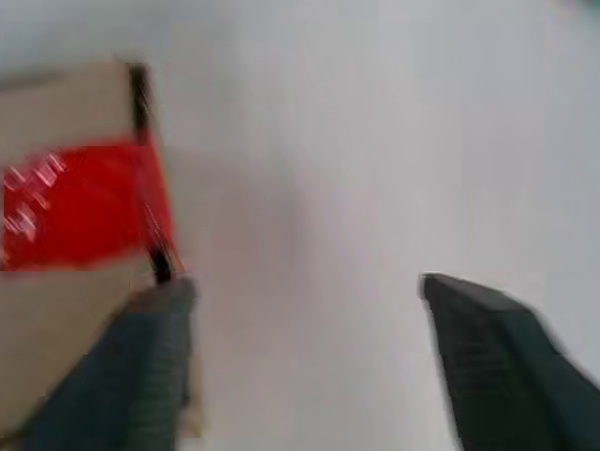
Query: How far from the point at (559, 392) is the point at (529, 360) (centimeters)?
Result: 0.5 cm
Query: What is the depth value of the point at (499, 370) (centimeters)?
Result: 7.0 cm
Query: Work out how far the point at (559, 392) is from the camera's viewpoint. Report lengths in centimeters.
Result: 6.2 cm
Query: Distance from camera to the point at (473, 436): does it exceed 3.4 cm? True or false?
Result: true
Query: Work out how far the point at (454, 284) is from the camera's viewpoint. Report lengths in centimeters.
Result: 9.2 cm
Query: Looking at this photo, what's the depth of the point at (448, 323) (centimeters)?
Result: 9.0 cm
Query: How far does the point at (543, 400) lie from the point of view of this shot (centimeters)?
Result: 6.1 cm
